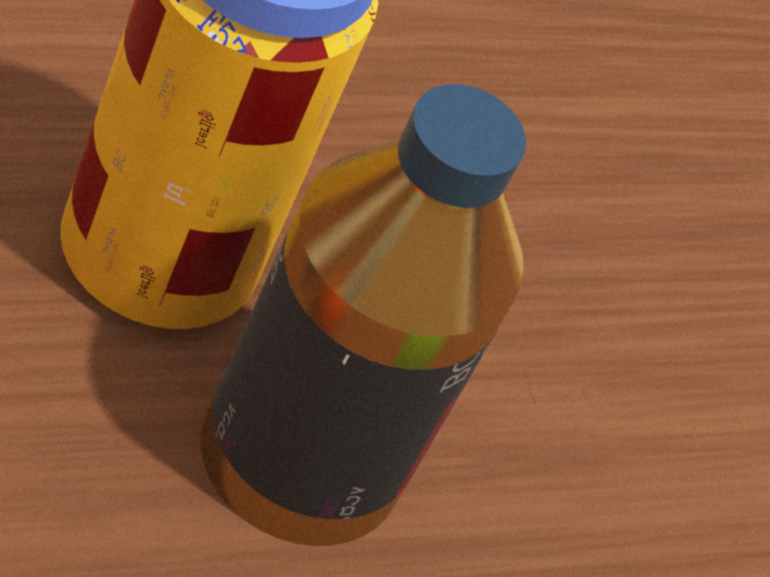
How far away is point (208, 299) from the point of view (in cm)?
72.1

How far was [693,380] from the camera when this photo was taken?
789mm

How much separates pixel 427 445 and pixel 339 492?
28mm

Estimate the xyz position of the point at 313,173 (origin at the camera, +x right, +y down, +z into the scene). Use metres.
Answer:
(-0.023, -0.037, 0.792)

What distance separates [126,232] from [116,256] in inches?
0.46

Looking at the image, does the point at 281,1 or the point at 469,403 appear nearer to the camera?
the point at 281,1

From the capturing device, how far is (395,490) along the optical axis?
0.70 metres

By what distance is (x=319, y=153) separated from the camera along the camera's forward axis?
2.619 ft

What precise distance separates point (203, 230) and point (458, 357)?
0.10 metres

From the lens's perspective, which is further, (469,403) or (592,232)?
(592,232)

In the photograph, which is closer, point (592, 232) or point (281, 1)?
point (281, 1)

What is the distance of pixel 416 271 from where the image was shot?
61.8 centimetres

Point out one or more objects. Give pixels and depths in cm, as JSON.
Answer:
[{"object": "bottle", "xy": [370, 324], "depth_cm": 62.4}]

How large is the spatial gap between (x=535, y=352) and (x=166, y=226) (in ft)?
0.47

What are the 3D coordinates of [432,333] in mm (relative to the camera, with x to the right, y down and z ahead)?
(12, 12, 625)

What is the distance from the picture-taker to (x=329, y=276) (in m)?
0.62

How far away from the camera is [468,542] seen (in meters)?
0.72

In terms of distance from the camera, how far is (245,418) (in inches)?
26.73
